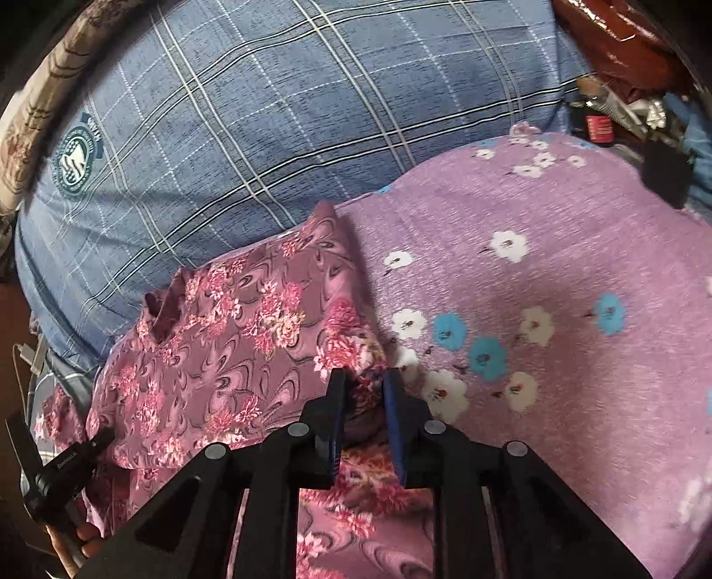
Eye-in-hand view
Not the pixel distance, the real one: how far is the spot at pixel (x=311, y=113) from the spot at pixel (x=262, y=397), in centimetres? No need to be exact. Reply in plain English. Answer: Around 25 centimetres.
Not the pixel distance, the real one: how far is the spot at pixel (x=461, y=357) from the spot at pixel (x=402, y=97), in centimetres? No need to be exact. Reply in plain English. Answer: Around 25 centimetres.
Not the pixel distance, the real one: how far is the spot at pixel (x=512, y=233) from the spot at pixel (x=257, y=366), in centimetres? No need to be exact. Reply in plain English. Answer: Around 18 centimetres.
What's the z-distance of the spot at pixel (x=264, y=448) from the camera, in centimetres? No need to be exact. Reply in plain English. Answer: 7 centimetres.
